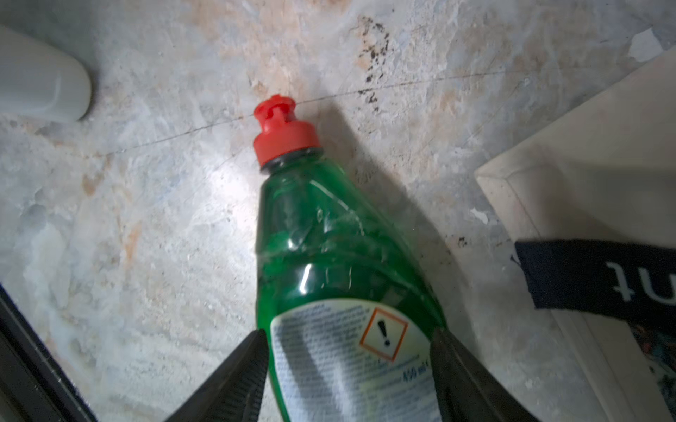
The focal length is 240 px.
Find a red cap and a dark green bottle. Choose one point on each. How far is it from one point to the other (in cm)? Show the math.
Red cap: at (287, 135), depth ≈ 10.2 cm
Dark green bottle: at (350, 314), depth ≈ 8.9 cm
Gap in the image plane ≈ 7.2 cm
Depth gap = 10.2 - 8.9 = 1.3 cm
Total distance = √(gap in the image plane² + depth gap²) = √(7.2² + 1.3²) = 7.3 cm
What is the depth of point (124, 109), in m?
0.143
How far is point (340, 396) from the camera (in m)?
0.089
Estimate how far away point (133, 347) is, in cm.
15.9
